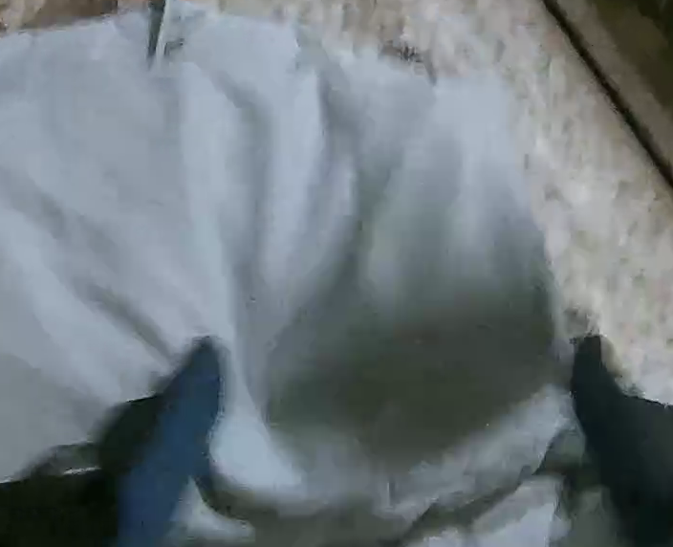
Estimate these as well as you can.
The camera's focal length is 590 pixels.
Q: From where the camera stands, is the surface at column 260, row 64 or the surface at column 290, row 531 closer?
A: the surface at column 290, row 531
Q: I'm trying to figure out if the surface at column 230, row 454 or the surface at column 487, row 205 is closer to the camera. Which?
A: the surface at column 230, row 454
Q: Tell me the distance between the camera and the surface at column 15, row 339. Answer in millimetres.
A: 224mm
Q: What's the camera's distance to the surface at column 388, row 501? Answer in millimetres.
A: 222mm
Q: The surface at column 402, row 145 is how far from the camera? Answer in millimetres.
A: 265mm
